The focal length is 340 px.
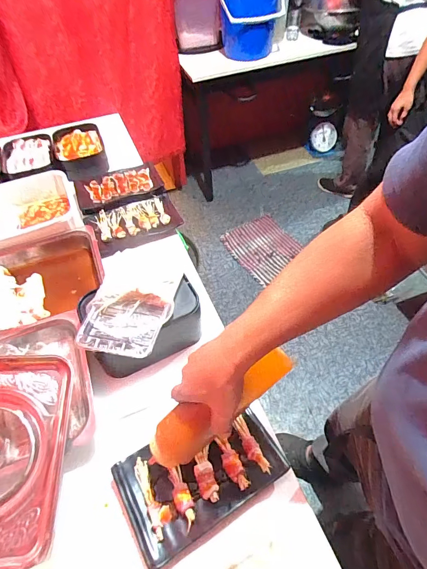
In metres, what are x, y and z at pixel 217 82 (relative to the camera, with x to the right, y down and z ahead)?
(0.020, -1.072, 1.810)

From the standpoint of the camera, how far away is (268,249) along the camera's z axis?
196.8cm

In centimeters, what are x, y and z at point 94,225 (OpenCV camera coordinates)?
(-33.4, -16.5, 96.0)

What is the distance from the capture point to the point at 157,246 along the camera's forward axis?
0.916 m

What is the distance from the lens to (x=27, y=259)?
0.888 metres

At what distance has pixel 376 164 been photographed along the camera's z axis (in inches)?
68.07

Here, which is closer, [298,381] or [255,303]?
[255,303]

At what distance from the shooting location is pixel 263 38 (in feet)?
5.855

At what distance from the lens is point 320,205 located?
2201mm

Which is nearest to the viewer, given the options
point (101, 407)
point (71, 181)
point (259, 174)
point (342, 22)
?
point (101, 407)

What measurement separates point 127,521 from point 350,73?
95.75 inches

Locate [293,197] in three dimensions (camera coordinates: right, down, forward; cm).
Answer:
(53.4, -58.1, 227.3)

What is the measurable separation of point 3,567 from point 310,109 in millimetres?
2730

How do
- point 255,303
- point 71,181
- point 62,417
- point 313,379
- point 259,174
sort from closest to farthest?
point 255,303 → point 62,417 → point 71,181 → point 313,379 → point 259,174

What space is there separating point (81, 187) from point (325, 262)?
91.4 cm

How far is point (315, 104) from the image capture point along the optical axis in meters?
2.377

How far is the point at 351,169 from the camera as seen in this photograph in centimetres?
210.1

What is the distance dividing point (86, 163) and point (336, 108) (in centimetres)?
202.9

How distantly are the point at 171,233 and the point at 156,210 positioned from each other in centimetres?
9.4

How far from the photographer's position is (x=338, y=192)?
223.8cm

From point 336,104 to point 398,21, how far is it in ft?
3.422

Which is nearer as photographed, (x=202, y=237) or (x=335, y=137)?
(x=202, y=237)

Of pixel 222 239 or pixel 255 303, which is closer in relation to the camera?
pixel 255 303
